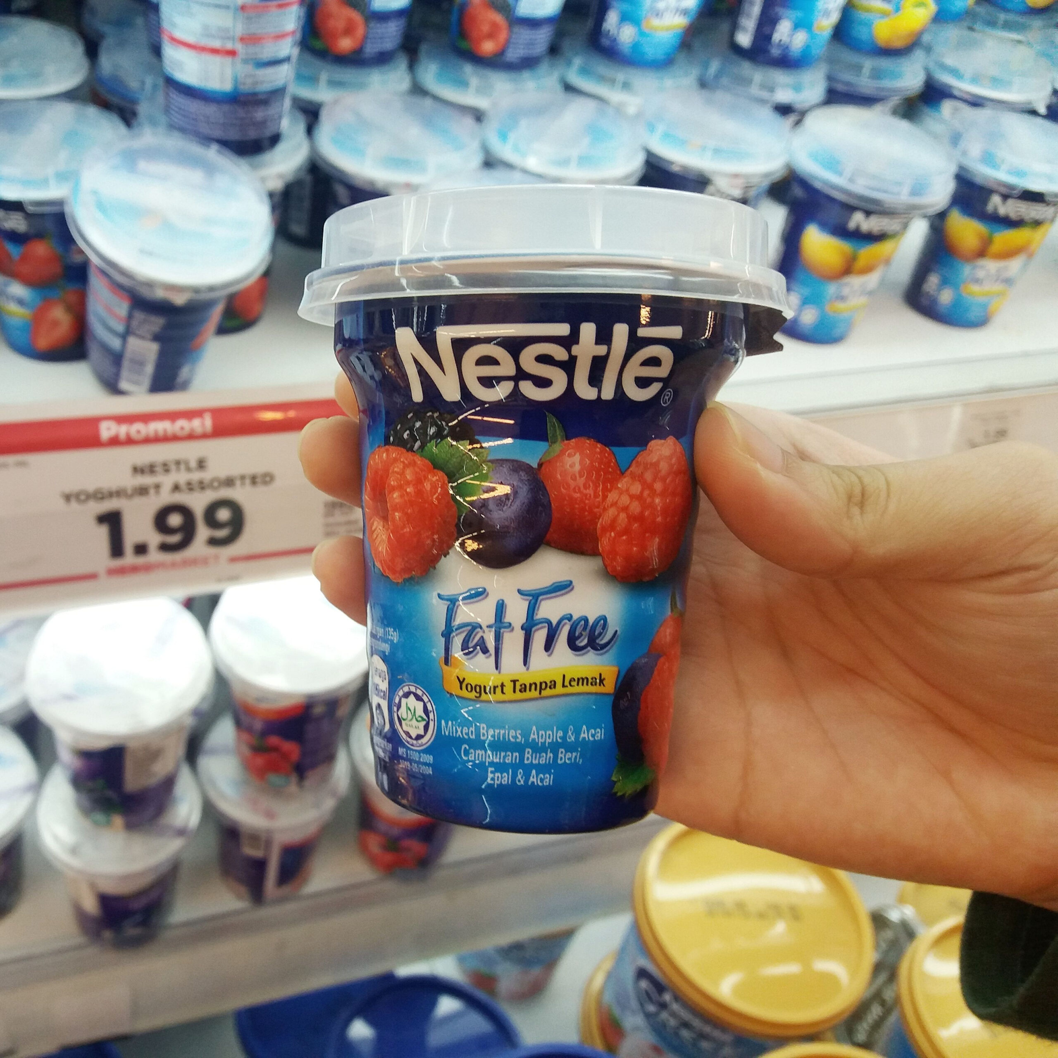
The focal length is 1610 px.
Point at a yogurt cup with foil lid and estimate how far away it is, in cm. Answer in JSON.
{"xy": [163, 254], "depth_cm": 56.1}
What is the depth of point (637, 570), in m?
0.490
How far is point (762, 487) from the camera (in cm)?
51.5
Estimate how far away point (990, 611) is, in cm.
57.4
